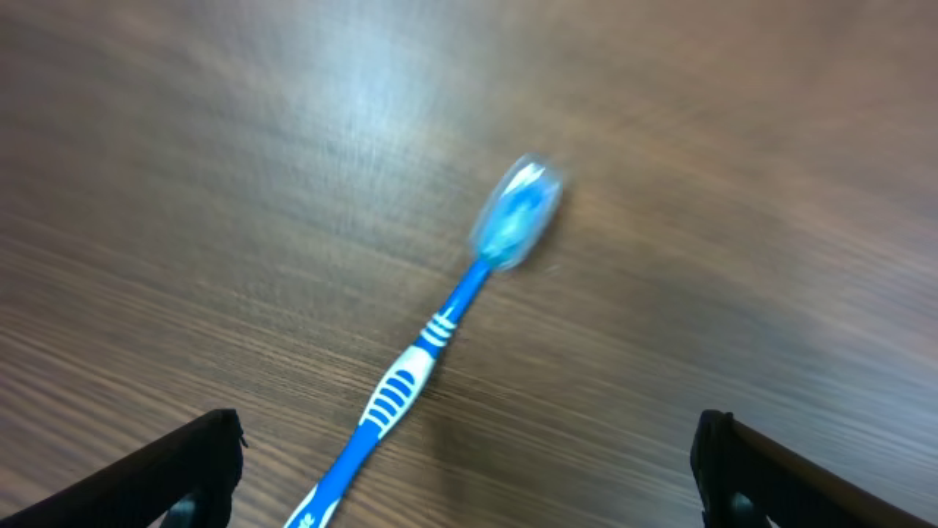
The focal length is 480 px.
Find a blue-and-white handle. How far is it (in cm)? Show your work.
Pixel: (405, 379)
Edge pixels: (376, 389), (408, 410)
Span in pixels = √((408 - 376)² + (410 - 389)²) = 38 px
Actual span ≈ 1.3 cm
Depth = focal length · actual span / span in pixels = 480 · 1.3 / 38 = 16.4 cm
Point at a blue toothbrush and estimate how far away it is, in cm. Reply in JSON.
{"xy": [516, 214], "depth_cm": 14.5}
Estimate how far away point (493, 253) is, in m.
0.150
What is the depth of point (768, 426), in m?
0.169
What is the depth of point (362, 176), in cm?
17.1
